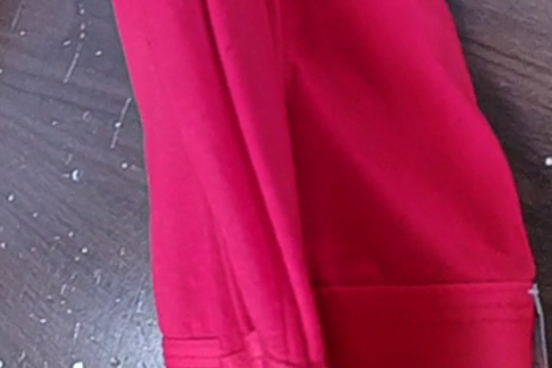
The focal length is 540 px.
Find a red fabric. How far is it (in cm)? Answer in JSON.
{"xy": [343, 259], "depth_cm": 11.6}
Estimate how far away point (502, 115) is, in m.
0.13
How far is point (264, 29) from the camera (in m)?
0.11
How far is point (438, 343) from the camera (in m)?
0.11
